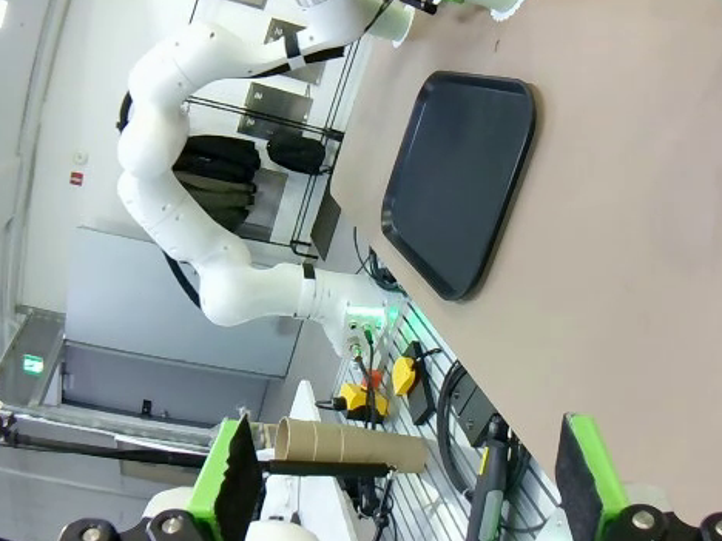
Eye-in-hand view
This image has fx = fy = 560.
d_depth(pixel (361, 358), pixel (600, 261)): 691 millimetres.
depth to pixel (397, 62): 1013 millimetres.
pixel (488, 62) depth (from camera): 673 millimetres.
